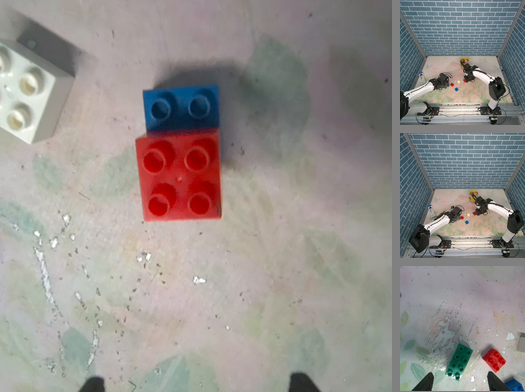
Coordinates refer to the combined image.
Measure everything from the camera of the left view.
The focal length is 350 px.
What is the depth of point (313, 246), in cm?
17.8
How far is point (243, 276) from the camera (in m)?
0.187
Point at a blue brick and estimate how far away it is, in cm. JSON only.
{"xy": [181, 108], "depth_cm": 14.8}
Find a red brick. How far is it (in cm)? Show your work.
Pixel: (181, 175)
Opposite edges: (176, 132), (182, 219)
Apparent span = sqrt((182 - 176)^2 + (219 - 132)^2) = 87 px
True span: about 3.2 cm
Distance = focal length * true span / apparent span = 350 * 3.2 / 87 = 12.9 cm
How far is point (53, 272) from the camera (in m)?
0.200
